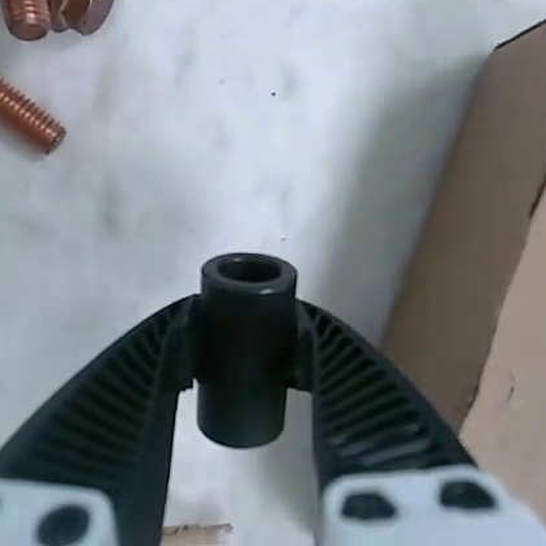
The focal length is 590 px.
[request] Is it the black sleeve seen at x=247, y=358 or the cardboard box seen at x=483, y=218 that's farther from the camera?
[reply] The cardboard box.
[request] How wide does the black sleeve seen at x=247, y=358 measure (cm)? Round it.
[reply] 2 cm.
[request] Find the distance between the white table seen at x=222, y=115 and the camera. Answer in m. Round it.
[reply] 0.17 m.
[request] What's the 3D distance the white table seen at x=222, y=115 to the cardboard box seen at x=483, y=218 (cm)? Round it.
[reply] 8 cm.
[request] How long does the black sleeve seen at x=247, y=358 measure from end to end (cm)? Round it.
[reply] 4 cm.
